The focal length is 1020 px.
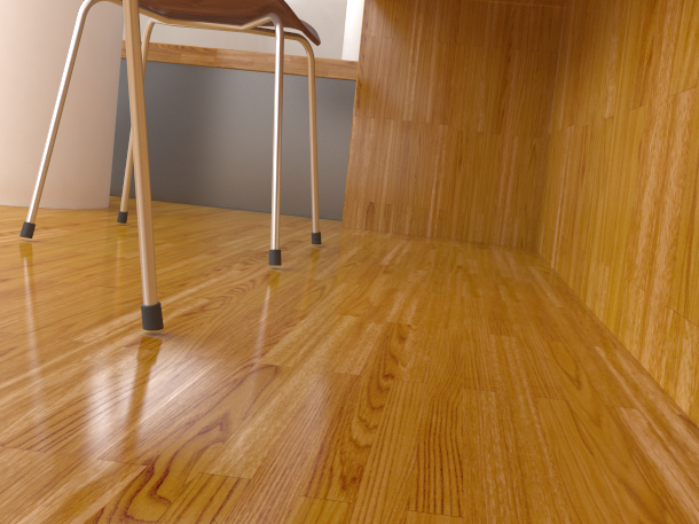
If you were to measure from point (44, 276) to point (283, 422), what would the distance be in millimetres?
587

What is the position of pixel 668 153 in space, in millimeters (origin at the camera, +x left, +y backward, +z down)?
(-292, -925, -100)

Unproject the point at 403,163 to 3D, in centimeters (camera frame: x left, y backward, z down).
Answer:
(-13, -235, -23)

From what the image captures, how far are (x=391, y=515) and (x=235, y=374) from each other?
0.28 meters

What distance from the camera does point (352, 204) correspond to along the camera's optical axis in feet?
7.79

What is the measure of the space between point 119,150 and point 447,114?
90 cm

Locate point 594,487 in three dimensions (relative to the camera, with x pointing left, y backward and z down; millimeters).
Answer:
(-133, -554, 123)

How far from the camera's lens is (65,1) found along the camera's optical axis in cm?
204

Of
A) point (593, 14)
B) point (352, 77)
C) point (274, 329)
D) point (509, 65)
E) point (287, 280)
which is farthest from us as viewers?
point (352, 77)

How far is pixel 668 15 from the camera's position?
99 cm

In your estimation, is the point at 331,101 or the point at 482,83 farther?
the point at 331,101

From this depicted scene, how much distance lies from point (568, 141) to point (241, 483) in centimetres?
143

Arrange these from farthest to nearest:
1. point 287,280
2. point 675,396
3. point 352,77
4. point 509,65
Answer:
point 352,77, point 509,65, point 287,280, point 675,396

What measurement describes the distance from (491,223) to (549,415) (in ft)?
5.43

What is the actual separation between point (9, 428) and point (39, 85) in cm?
160

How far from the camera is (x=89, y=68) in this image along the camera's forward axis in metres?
2.10

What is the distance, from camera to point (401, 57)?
233 centimetres

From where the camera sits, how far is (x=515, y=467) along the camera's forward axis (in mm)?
578

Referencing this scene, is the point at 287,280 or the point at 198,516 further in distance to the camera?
the point at 287,280

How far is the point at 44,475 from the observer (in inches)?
19.2

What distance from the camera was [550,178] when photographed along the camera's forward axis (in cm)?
212

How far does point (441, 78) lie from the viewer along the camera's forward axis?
91.5 inches

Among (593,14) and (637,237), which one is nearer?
(637,237)
